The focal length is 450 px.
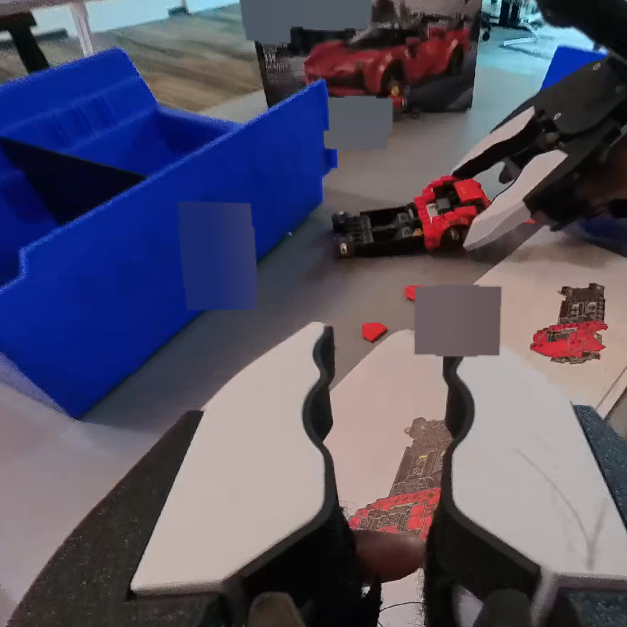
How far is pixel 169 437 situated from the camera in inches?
3.58

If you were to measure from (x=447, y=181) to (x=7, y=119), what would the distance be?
33.8 cm

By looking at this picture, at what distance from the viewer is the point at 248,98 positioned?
2.292ft

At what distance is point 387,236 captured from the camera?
368 mm

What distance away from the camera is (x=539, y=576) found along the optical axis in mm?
55

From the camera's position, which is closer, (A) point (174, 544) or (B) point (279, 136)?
(A) point (174, 544)

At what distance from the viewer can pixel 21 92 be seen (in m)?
0.41

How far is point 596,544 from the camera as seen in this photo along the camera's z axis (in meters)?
0.06

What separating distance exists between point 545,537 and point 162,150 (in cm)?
51.9

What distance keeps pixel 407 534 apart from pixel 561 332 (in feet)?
0.57

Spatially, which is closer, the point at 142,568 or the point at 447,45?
the point at 142,568

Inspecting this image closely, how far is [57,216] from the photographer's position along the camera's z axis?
0.43 metres

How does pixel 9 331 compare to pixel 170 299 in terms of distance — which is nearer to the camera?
pixel 9 331

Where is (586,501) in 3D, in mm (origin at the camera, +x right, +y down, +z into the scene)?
(44, 30, 64)

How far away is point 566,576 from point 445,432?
0.18m

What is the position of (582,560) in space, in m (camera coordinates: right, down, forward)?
(0.038, 0.035, 0.056)

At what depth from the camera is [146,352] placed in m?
0.30

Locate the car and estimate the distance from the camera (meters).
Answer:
[405, 220], 0.371 meters

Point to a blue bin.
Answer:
[54, 226]

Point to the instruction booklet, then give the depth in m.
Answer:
(581, 314), 0.291 m
